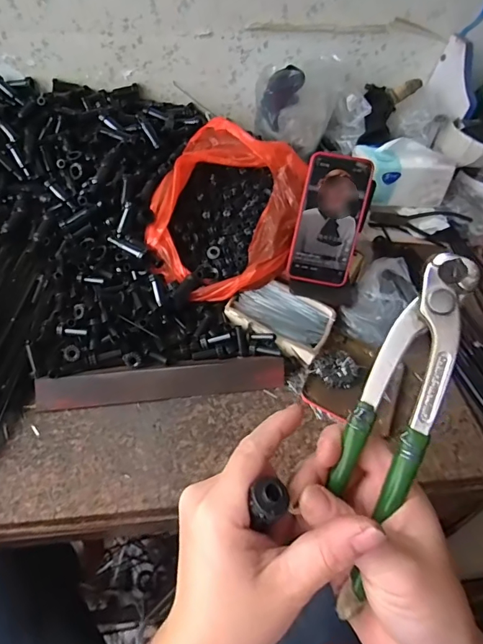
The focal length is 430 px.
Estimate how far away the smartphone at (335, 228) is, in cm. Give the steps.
Edge pixels: (344, 154), (316, 284)
Real size parallel to the image plane ≈ 16.9 cm
Size in the image = √((344 − 316)² + (284 − 154)²) = 133 px
Distance from the camera = focal length × real size / size in the image = 430 × 16.9 / 133 = 54.6 cm
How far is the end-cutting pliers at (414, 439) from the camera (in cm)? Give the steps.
Edge pixels: (474, 262), (339, 616)
Real size parallel to the image plane ≈ 20.6 cm
Size in the image = √((474 − 339)² + (616 − 262)²) = 379 px
Distance from the camera = focal length × real size / size in the image = 430 × 20.6 / 379 = 23.4 cm
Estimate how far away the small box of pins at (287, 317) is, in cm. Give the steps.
Edge pixels: (236, 296), (325, 342)
Real size parallel to the image plane ≈ 13.2 cm
Size in the image = √((325 − 236)² + (342 − 296)²) = 100 px
Distance from the camera = focal length × real size / size in the image = 430 × 13.2 / 100 = 56.8 cm
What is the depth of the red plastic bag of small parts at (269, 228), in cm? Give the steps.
Edge pixels: (261, 140), (196, 302)
Real size parallel to the image plane ≈ 24.4 cm
Size in the image = √((261 − 196)² + (302 − 140)²) = 175 px
Distance from the camera = focal length × real size / size in the image = 430 × 24.4 / 175 = 60.0 cm
